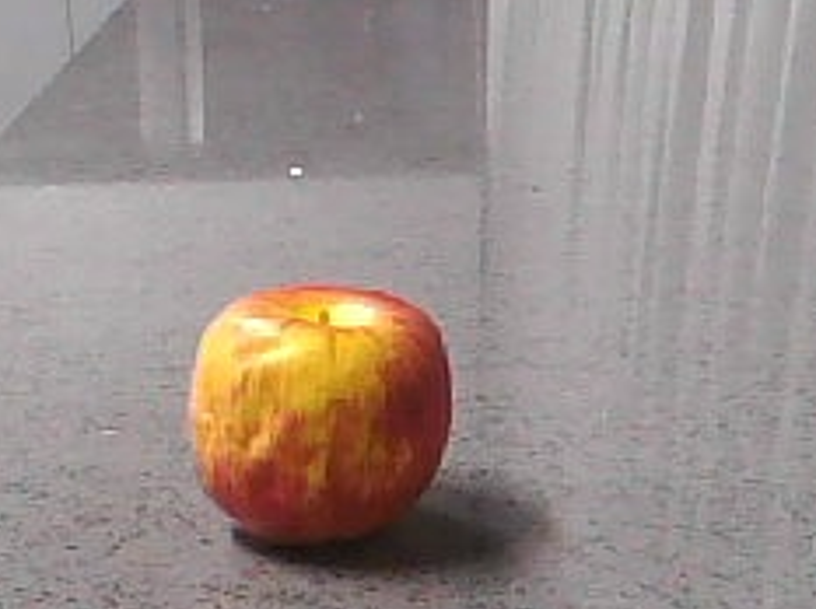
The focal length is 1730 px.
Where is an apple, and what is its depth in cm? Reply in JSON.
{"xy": [323, 414], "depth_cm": 43.7}
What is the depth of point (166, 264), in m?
0.750
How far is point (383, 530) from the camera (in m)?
0.479
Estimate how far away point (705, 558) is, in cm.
45.8
